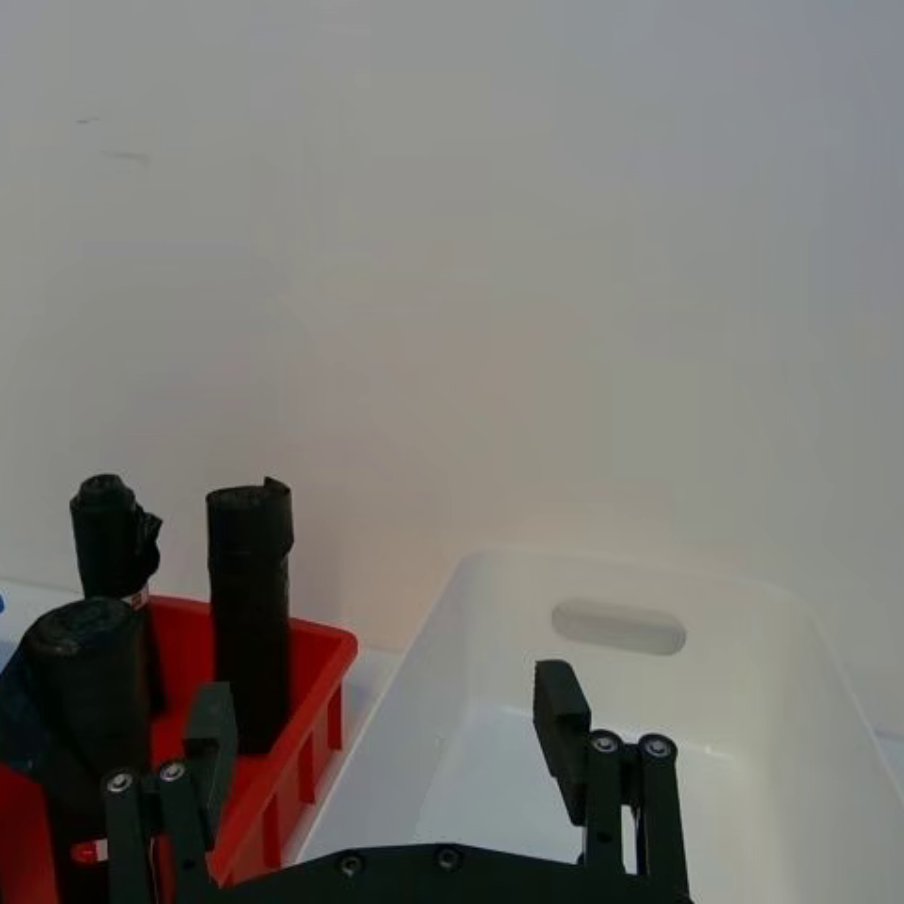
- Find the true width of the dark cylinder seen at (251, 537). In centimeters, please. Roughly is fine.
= 4
